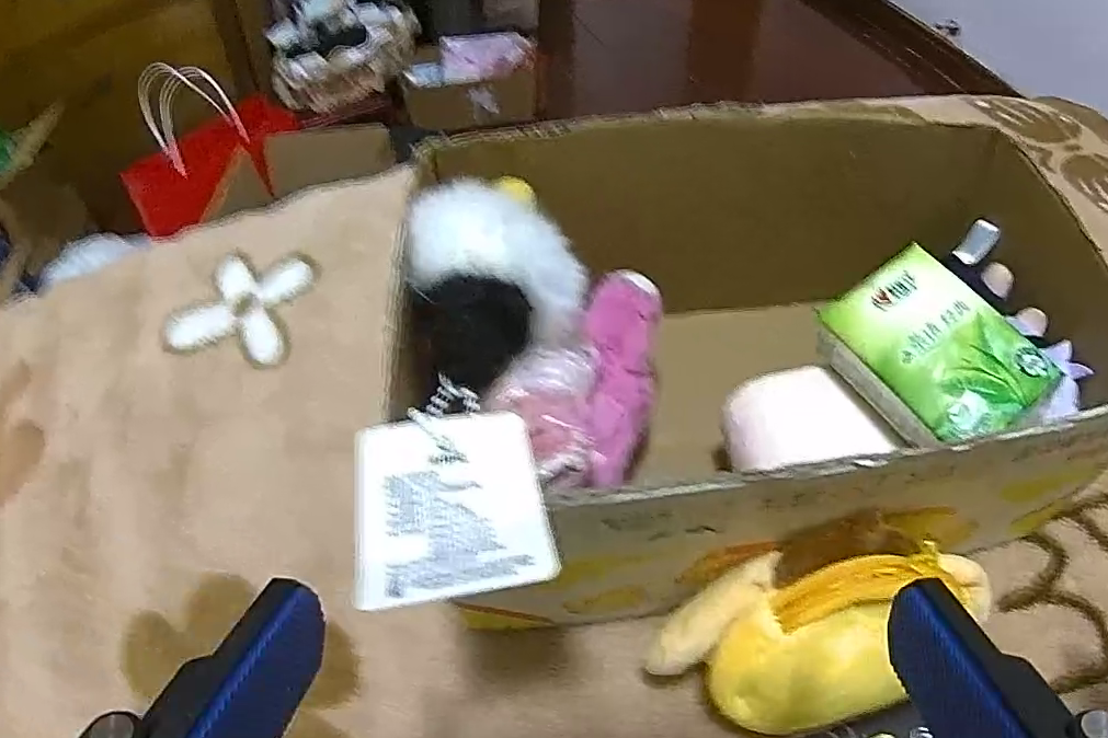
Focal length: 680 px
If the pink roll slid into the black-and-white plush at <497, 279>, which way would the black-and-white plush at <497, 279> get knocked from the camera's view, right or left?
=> Left
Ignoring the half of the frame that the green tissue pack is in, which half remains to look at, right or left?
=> Left
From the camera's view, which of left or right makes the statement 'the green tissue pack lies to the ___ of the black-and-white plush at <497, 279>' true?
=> Right
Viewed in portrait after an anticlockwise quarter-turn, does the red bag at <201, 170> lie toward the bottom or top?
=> Bottom
